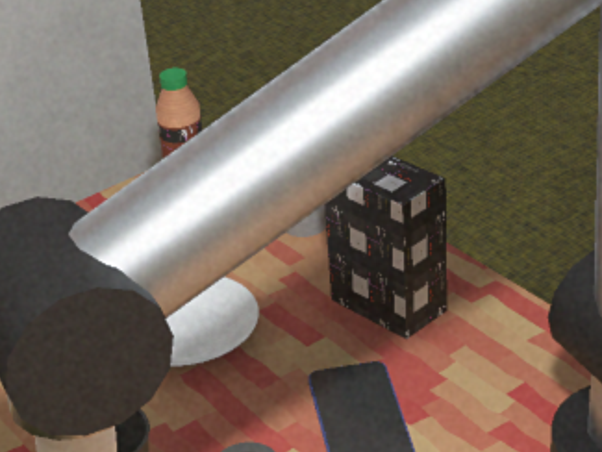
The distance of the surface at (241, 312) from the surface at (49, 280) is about 2 feet.
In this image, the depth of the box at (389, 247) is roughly 4 feet.
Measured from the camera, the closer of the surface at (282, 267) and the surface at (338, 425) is the surface at (338, 425).
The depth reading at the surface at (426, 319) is 5 feet.
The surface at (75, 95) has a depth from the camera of 6 feet.
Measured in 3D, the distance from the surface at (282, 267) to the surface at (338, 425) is 1 foot.
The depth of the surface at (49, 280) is 3 feet.
